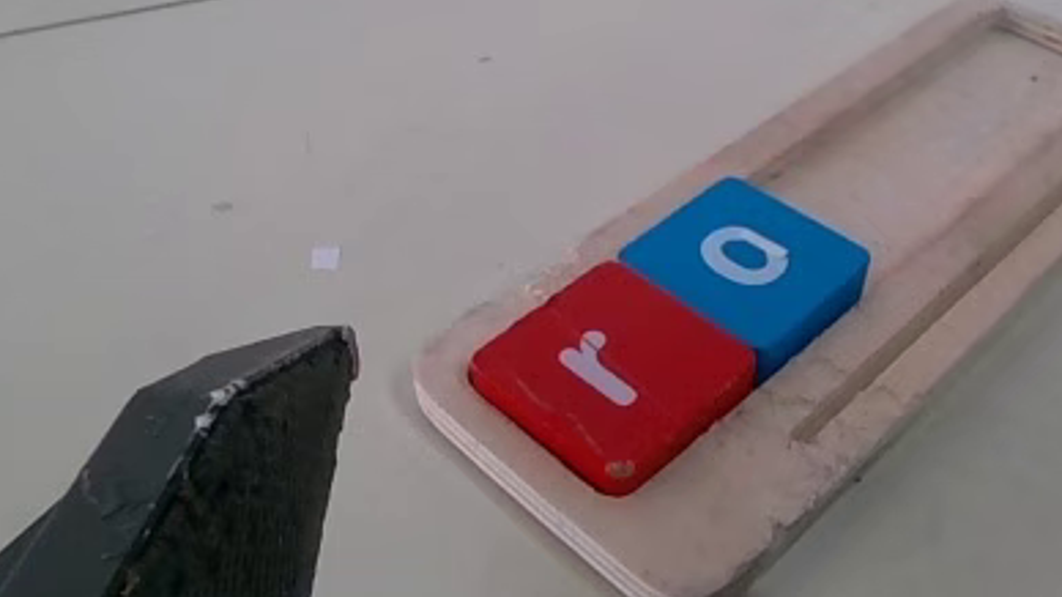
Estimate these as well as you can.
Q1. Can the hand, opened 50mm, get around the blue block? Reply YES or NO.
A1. YES.

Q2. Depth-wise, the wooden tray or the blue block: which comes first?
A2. The blue block.

